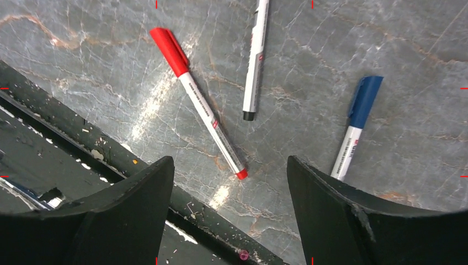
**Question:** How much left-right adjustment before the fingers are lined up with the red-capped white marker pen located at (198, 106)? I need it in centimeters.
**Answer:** Left by 2.7 cm

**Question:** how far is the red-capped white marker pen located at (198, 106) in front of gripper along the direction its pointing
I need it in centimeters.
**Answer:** 5.9 cm

